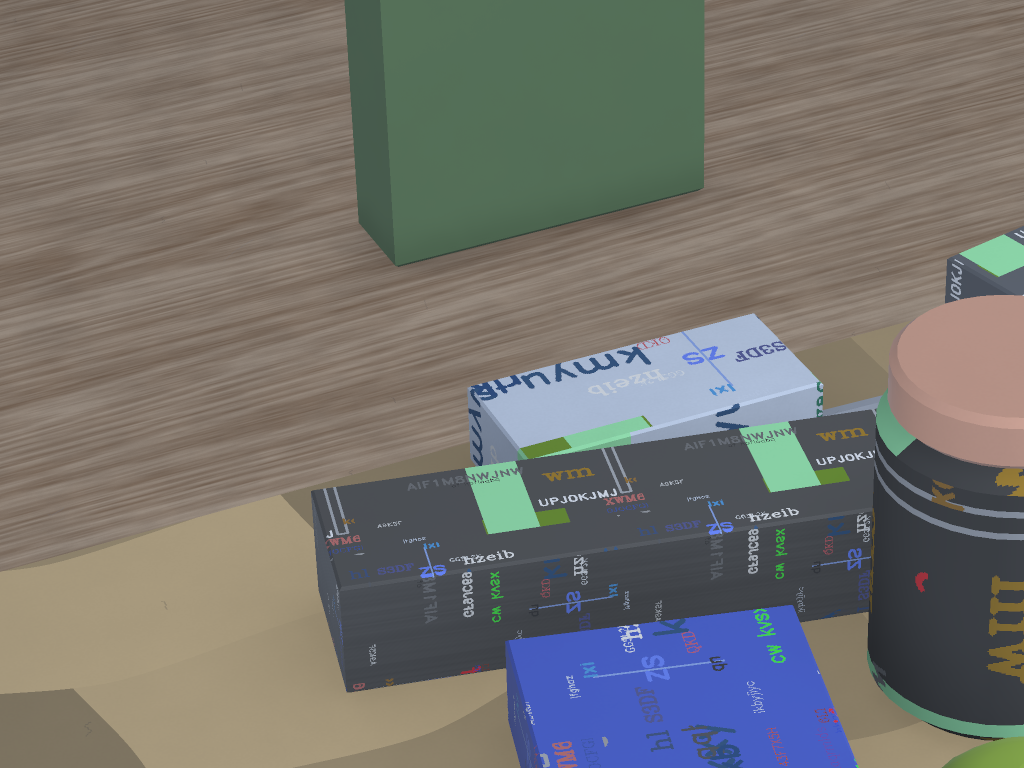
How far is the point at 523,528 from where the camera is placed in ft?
2.81

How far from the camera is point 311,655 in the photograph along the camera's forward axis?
34.31 inches

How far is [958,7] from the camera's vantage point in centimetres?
271.1

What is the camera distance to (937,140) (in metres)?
2.51

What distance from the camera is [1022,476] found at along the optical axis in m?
0.78

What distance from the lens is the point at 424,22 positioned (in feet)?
7.46

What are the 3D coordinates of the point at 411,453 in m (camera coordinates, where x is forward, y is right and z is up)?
(2.164, -0.068, -0.047)

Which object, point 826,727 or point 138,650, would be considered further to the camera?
point 138,650

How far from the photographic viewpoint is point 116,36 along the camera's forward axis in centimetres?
271.2

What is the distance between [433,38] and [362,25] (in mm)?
55

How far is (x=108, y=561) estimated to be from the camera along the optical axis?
911 mm

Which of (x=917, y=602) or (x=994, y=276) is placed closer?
(x=917, y=602)

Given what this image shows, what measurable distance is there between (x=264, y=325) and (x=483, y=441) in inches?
54.65

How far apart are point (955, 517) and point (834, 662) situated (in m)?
0.09

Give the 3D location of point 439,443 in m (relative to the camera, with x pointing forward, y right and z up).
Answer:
(2.173, -0.049, -0.041)

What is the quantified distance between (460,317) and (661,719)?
1.52m
